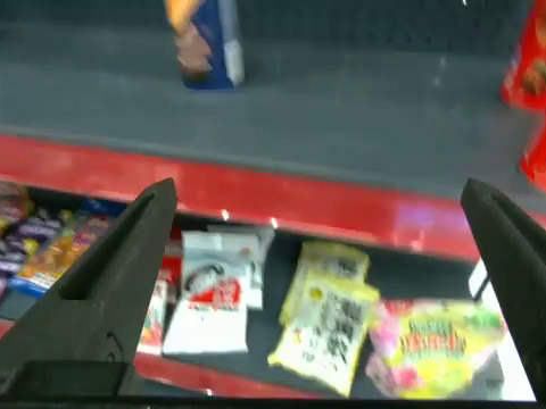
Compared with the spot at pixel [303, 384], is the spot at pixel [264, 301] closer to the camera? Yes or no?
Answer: No.
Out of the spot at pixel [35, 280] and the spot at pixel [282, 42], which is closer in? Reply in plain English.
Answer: Measured from the camera, the closer of the spot at pixel [35, 280] and the spot at pixel [282, 42] is the spot at pixel [282, 42].
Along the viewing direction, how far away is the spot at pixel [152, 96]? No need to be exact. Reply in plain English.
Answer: Along the camera's viewing axis, the spot at pixel [152, 96] is 40 cm out.
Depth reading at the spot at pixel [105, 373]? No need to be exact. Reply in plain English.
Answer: The camera is separated from the spot at pixel [105, 373] by 6 cm.
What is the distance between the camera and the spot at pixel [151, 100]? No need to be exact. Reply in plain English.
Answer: The depth of the spot at pixel [151, 100] is 39 cm.
